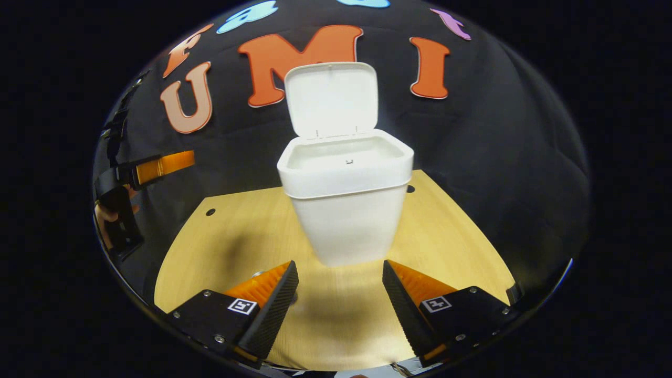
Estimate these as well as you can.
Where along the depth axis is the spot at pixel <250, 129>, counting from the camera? About 46.9 cm.
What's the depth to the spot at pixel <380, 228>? About 29.5 cm.
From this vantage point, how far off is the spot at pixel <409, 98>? About 43.9 cm.
